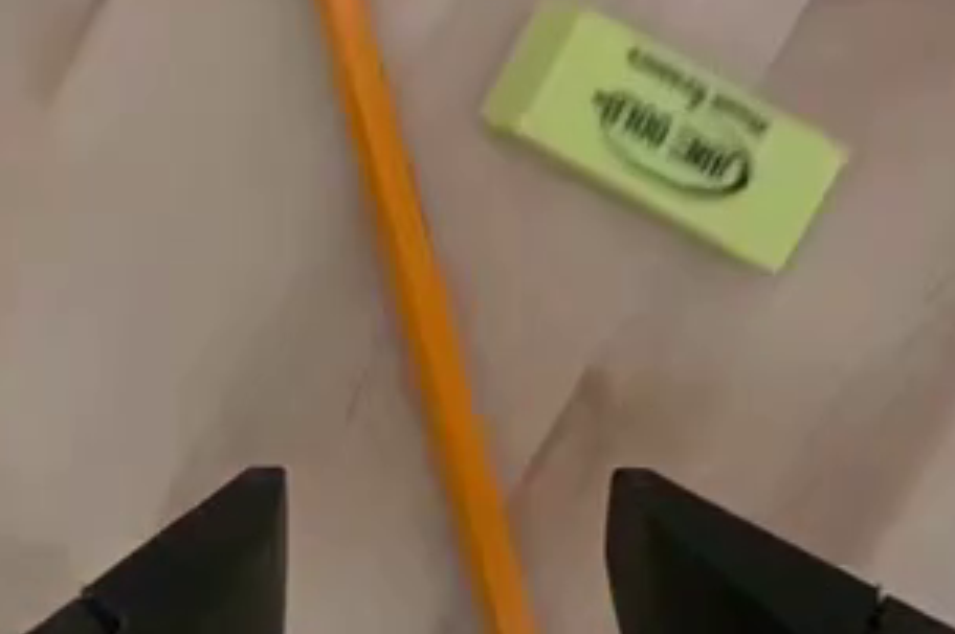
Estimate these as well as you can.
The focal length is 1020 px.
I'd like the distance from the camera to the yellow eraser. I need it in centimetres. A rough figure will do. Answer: about 15 centimeters
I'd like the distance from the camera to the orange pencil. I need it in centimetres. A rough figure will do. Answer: about 15 centimeters
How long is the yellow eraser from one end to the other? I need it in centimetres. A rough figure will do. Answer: about 5 centimeters
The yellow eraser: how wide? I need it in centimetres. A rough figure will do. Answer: about 2 centimeters
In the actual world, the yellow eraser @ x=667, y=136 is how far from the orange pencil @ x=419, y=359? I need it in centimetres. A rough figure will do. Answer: about 5 centimeters
